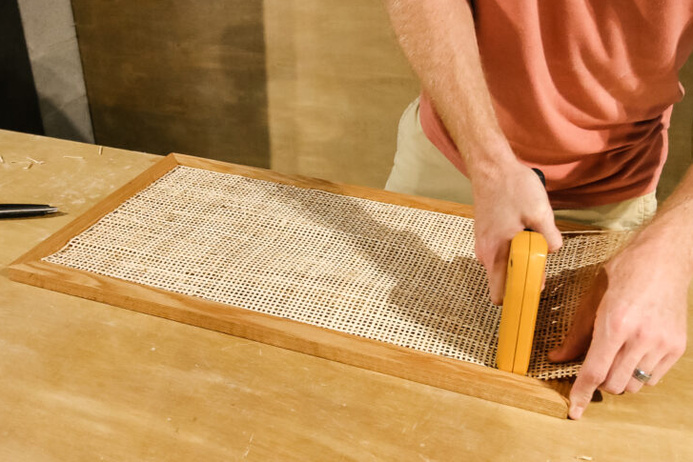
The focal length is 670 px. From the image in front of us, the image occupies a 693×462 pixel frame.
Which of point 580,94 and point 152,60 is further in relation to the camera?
point 152,60

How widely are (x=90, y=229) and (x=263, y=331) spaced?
0.37 meters

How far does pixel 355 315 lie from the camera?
0.83 meters

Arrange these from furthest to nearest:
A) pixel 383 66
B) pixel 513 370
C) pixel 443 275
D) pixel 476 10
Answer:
1. pixel 383 66
2. pixel 476 10
3. pixel 443 275
4. pixel 513 370

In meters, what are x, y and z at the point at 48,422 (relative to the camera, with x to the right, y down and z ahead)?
(-0.30, 0.20, 0.70)

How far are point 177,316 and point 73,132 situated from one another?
91.5 inches

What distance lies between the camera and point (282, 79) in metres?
2.57

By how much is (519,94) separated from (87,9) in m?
2.19

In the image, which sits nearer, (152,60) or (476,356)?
(476,356)

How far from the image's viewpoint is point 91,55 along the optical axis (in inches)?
110

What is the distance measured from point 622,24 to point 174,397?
32.9 inches

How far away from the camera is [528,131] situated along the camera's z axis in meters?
1.12

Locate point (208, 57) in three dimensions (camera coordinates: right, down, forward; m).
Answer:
(-0.54, -0.68, 2.62)

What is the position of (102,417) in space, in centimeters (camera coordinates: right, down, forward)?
(-25, 19, 71)

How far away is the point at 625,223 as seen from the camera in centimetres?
121

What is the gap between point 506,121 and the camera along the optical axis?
3.72 feet

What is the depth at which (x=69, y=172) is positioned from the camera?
1.20 meters

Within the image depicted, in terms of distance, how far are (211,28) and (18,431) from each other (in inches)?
83.5

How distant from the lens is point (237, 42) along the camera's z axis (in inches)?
101

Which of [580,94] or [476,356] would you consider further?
[580,94]

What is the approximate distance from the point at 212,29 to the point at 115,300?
1911mm

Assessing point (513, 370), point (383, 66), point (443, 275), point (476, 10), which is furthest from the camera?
point (383, 66)

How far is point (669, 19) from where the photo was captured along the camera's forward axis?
98 centimetres
